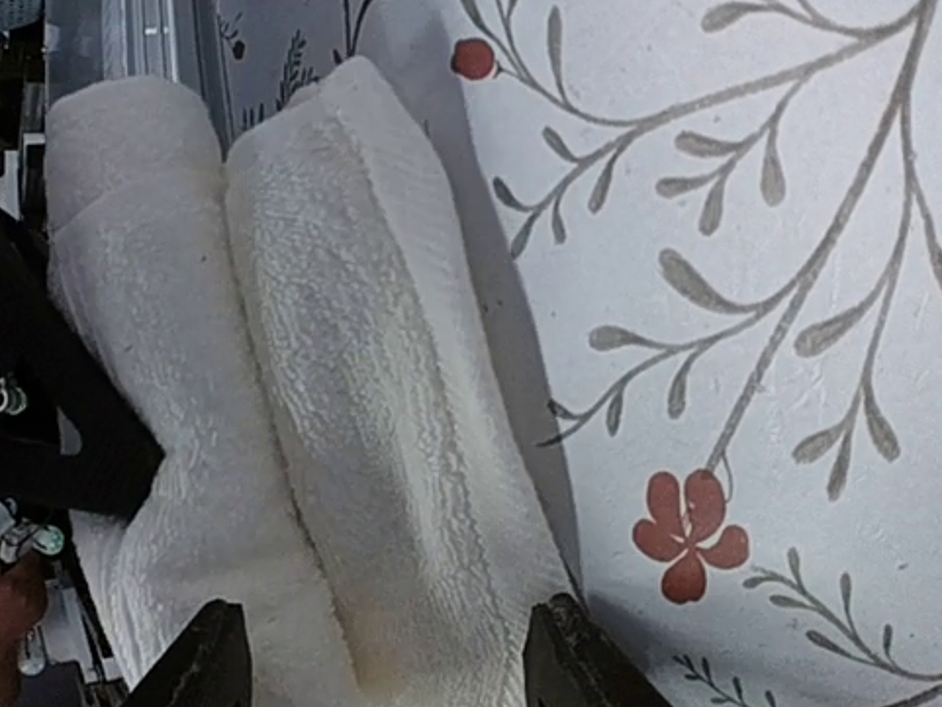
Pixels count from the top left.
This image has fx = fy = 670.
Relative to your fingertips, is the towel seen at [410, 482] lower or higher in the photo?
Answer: higher
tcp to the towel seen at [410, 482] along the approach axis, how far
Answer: about 2.0 centimeters
